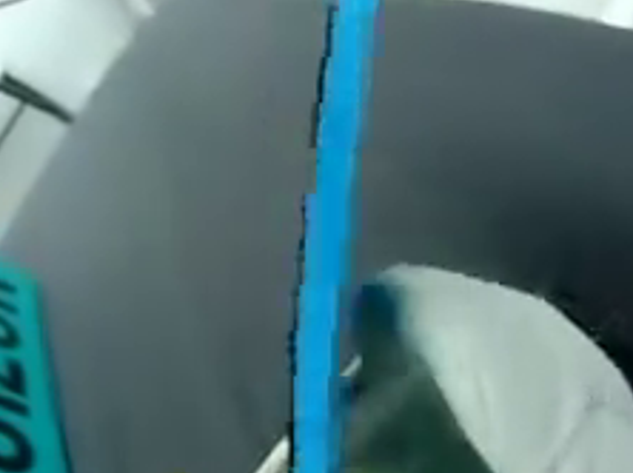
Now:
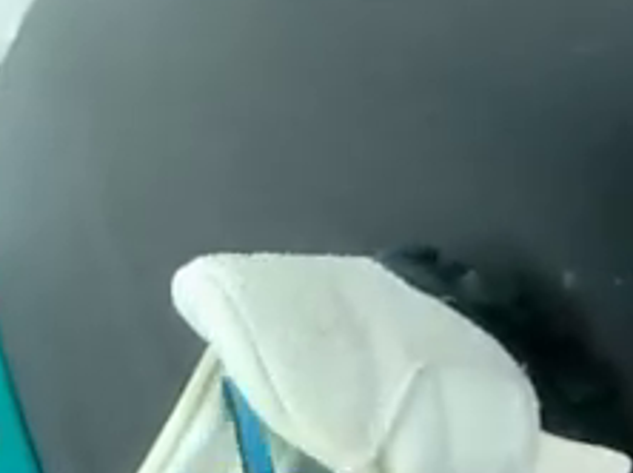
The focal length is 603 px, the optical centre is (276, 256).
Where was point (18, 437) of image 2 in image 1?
[58, 461]
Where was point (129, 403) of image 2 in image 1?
[188, 439]
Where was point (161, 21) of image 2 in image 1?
[265, 80]
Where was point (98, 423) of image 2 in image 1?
[149, 456]
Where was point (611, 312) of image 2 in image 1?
out of view
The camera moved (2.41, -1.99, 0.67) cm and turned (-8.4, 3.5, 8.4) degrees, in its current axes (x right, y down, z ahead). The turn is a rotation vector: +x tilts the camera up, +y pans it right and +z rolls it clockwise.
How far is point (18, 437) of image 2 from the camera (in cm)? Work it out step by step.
Match in image 1: (58, 461)
Lens distortion: too large to triangulate
Estimated depth: about 38.3 cm
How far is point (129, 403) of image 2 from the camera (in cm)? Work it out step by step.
Match in image 1: (188, 439)
Lens distortion: too large to triangulate
Estimated depth: about 31.1 cm
